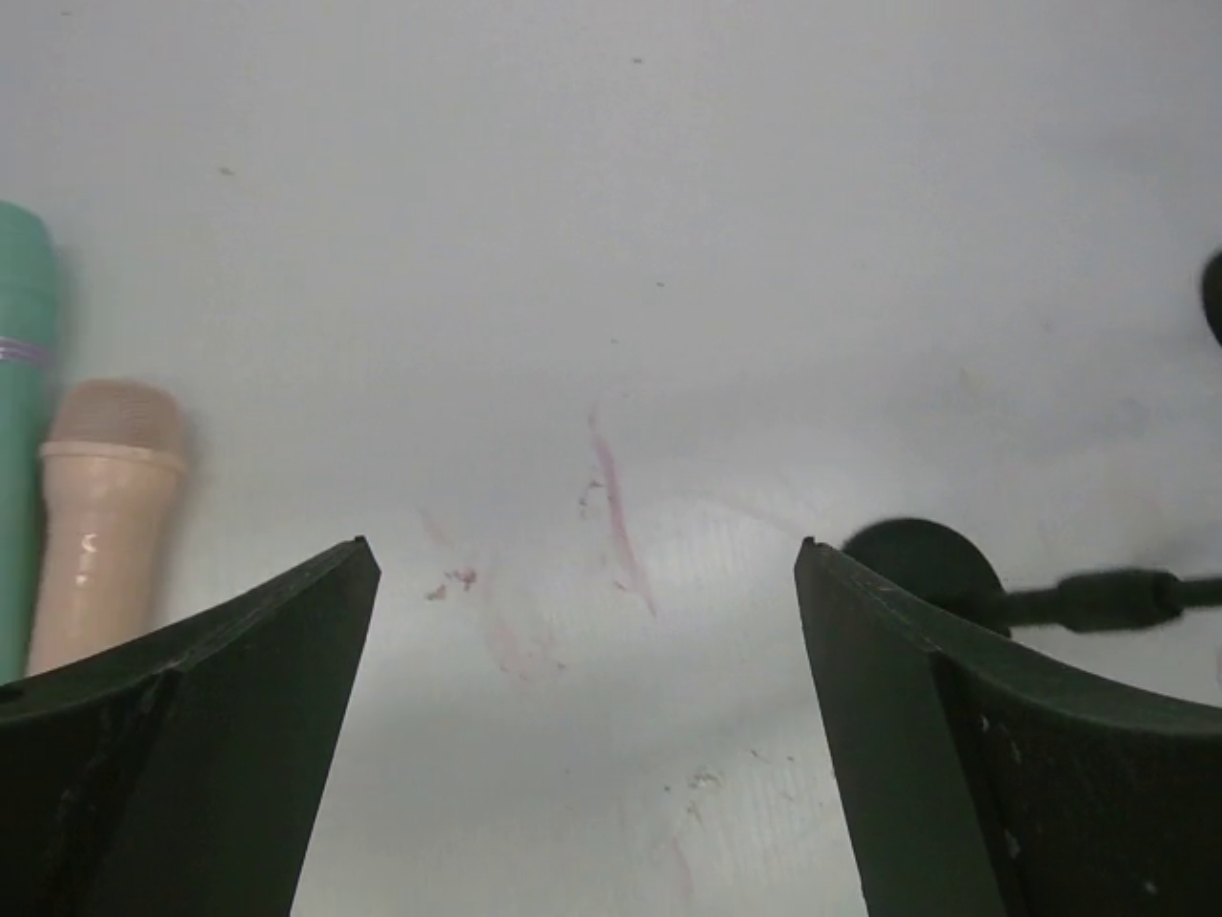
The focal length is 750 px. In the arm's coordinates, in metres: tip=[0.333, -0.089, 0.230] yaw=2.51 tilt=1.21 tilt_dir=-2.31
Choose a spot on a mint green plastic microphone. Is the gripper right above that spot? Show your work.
Mint green plastic microphone: at (27, 256)
Going straight down, the gripper lands at: (481, 647)
Error right in the image ≈ -0.196 m
Error up in the image ≈ 0.150 m
Image right, in the arm's axes = (cos(yaw), sin(yaw)) = (cos(2.51), sin(2.51)) = (-0.807, 0.590)
Image up, in the arm's axes = (-sin(yaw), cos(yaw)) = (-0.590, -0.807)
Move = error right × image right + error up × image up = -0.196 × (-0.807, 0.590) + 0.150 × (-0.590, -0.807) = (0.070, -0.237) m
New position = tip + move = (0.333, -0.089) + (0.070, -0.237) = (0.403, -0.326) m
Distance to move = √(0.070² + (-0.237)²) = 0.247 m
Lined up (within 0.02 m)? 0.247 ≥ 0.02, so no
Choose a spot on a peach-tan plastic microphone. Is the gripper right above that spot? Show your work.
Peach-tan plastic microphone: at (111, 453)
Going straight down, the gripper lands at: (481, 647)
Error right in the image ≈ -0.149 m
Error up in the image ≈ 0.067 m
Image right, in the arm's axes = (cos(yaw), sin(yaw)) = (cos(2.51), sin(2.51)) = (-0.807, 0.590)
Image up, in the arm's axes = (-sin(yaw), cos(yaw)) = (-0.590, -0.807)
Move = error right × image right + error up × image up = -0.149 × (-0.807, 0.590) + 0.067 × (-0.590, -0.807) = (0.081, -0.142) m
New position = tip + move = (0.333, -0.089) + (0.081, -0.142) = (0.414, -0.231) m
Distance to move = √(0.081² + (-0.142)²) = 0.163 m
Lined up (within 0.02 m)? 0.163 ≥ 0.02, so no
